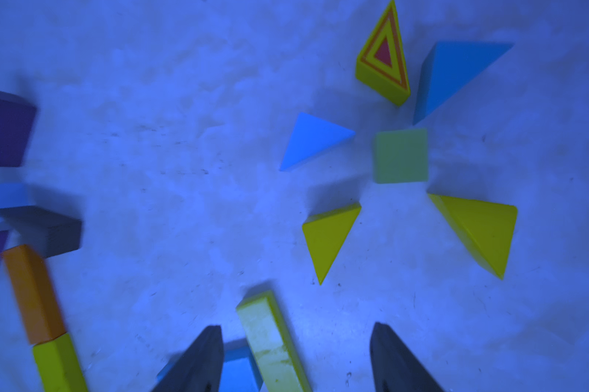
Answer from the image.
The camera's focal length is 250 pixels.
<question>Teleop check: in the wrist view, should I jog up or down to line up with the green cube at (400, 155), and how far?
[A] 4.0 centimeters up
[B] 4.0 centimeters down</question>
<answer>A</answer>
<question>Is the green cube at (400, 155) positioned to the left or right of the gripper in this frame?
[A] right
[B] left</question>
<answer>A</answer>
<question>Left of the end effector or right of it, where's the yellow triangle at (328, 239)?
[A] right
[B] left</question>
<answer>A</answer>
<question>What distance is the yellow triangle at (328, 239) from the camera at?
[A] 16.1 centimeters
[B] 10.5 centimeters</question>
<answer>A</answer>
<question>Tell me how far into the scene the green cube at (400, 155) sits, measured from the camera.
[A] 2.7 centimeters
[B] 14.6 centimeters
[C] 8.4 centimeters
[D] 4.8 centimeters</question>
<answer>B</answer>
